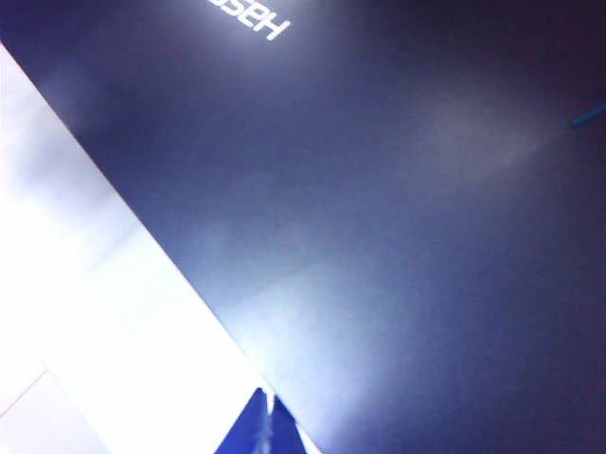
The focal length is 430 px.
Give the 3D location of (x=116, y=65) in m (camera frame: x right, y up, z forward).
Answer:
(-0.066, 0.055, 0.148)

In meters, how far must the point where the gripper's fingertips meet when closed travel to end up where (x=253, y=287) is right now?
0.024

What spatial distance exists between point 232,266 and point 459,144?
0.065 m

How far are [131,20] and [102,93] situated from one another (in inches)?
1.44

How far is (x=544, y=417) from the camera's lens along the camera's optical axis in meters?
0.081

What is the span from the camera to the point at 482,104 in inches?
4.55

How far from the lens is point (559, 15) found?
0.127 meters

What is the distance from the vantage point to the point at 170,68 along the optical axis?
0.142 metres

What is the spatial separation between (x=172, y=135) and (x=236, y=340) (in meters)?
0.066

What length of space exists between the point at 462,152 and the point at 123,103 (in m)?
0.104

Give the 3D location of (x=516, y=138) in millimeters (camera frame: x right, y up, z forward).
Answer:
(53, 22, 109)

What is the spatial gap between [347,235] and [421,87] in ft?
0.164

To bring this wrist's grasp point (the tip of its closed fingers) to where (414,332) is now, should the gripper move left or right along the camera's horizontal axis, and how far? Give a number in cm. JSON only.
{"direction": "right", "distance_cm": 3.1}

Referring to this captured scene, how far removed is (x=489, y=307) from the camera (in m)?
0.091

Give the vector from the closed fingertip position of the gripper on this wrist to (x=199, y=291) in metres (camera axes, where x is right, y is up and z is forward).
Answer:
(-0.017, 0.022, 0.006)

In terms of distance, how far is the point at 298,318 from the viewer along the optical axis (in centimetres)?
9.5

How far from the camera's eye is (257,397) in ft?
0.288

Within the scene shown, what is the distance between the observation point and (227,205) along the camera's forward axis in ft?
0.367

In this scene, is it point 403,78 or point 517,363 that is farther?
point 403,78

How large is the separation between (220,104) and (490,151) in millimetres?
78

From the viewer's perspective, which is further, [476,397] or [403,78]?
[403,78]

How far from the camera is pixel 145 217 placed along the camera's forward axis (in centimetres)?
11.5

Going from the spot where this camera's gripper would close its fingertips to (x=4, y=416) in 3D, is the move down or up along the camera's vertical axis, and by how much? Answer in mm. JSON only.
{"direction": "down", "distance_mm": 195}

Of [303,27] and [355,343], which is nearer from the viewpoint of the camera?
[355,343]

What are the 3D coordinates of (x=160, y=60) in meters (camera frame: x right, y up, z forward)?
(-0.050, 0.056, 0.145)
